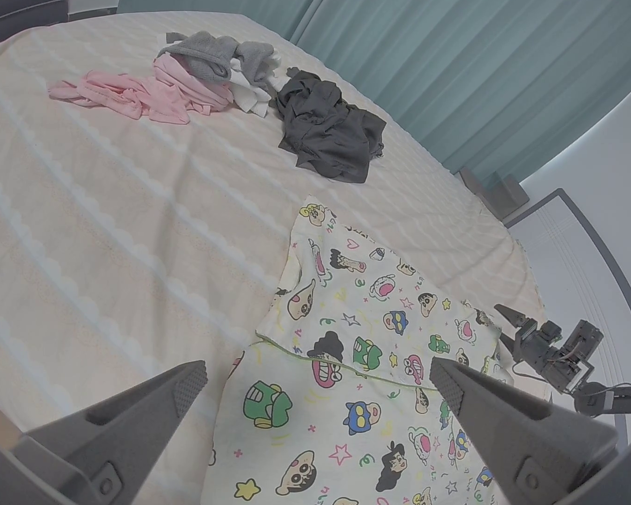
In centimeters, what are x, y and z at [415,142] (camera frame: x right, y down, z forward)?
(50.6, -55.2, 109.4)

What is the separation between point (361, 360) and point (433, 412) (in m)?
0.162

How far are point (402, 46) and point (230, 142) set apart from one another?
1.316m

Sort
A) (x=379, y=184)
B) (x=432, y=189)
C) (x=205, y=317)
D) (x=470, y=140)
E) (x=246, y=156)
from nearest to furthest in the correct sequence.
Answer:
(x=205, y=317), (x=246, y=156), (x=379, y=184), (x=432, y=189), (x=470, y=140)

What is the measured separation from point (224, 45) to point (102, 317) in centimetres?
46.0

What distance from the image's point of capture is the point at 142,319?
192 millimetres

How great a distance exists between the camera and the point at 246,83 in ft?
1.280

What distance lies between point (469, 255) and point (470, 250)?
31 mm

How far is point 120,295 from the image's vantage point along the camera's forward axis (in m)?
0.190

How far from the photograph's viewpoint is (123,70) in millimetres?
313

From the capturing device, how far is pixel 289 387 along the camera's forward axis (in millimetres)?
225

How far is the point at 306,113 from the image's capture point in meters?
0.441

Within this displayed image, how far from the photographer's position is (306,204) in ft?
1.234

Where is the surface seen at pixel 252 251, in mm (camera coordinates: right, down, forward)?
(-79, -1, 297)

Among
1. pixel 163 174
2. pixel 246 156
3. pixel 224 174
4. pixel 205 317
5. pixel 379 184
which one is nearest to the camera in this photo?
pixel 205 317

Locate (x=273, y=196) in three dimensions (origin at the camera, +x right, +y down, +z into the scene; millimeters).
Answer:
(-66, -87, 364)

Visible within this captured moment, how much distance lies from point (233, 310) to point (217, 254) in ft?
0.229

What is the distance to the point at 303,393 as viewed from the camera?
0.229 meters

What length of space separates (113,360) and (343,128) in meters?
0.536

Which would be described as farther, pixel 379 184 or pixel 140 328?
pixel 379 184

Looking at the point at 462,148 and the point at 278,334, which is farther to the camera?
the point at 462,148

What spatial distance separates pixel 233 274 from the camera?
0.268 m
